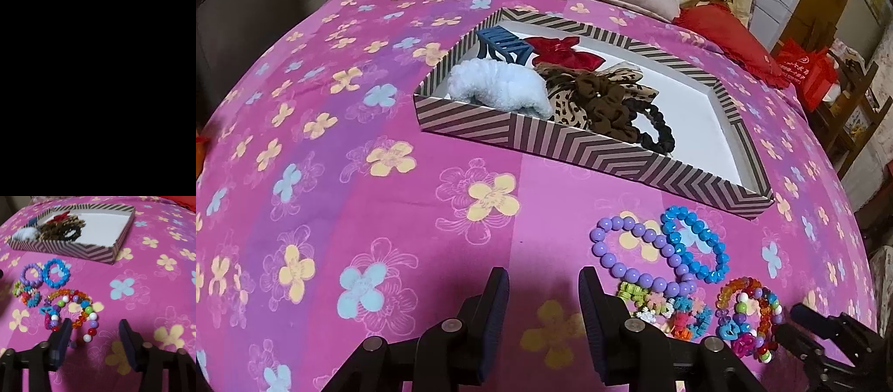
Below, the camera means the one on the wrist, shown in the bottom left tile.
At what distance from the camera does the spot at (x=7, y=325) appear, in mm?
158 mm

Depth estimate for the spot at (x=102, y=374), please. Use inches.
4.5 in

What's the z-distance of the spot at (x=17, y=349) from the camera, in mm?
136 mm

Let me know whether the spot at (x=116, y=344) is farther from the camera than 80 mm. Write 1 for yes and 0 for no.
1

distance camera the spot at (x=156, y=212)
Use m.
0.324 m

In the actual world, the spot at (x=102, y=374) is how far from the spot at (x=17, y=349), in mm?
126 mm

